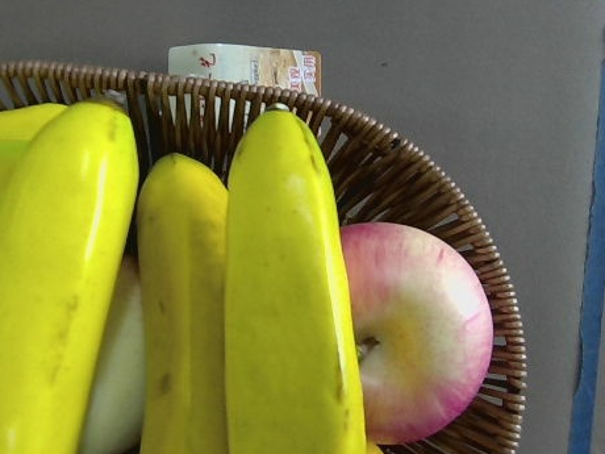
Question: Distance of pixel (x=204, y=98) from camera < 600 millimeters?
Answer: Yes.

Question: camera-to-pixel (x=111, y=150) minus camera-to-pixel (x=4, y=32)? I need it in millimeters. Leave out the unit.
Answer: -99

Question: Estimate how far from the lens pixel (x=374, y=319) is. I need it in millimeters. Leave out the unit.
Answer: 205

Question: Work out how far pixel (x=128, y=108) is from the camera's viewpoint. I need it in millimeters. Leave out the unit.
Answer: 255

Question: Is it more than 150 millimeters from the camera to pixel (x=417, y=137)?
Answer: Yes.

